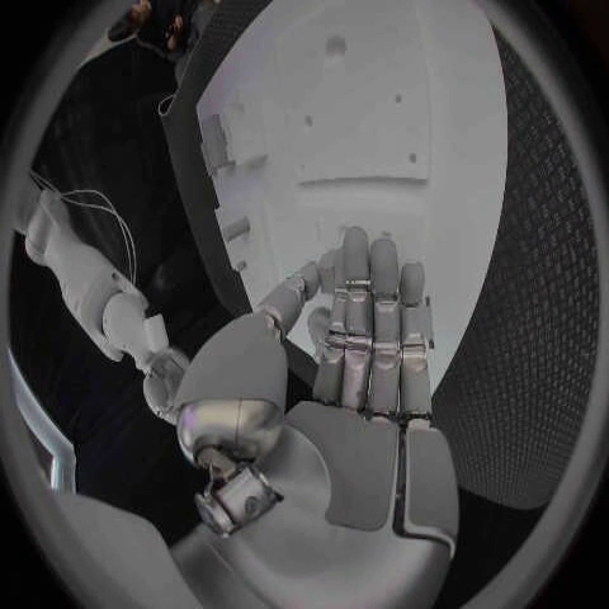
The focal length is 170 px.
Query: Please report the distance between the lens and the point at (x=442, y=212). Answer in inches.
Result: 3.3
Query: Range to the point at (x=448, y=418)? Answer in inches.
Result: 6.0
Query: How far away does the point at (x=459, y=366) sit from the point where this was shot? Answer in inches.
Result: 4.8
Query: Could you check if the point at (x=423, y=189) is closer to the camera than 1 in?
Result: no
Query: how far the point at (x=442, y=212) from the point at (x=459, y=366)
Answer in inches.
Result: 4.5
